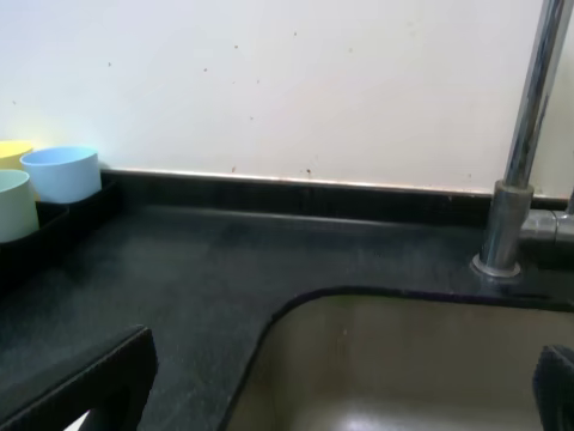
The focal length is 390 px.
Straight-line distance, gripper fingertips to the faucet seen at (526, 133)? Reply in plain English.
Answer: Approximately 31.9 centimeters.
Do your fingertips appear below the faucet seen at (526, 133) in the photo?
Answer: Yes.
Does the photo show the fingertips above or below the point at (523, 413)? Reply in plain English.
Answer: The fingertips appear above the point at (523, 413) in the photo.
